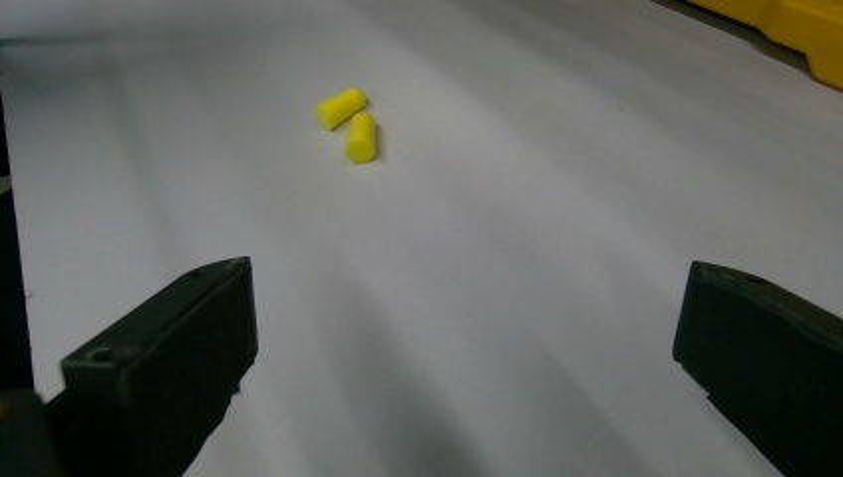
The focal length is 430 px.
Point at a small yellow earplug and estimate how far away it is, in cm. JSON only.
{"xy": [338, 108], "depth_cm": 19.9}
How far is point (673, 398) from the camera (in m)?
0.119
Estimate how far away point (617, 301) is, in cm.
13.7
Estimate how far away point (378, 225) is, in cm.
16.8
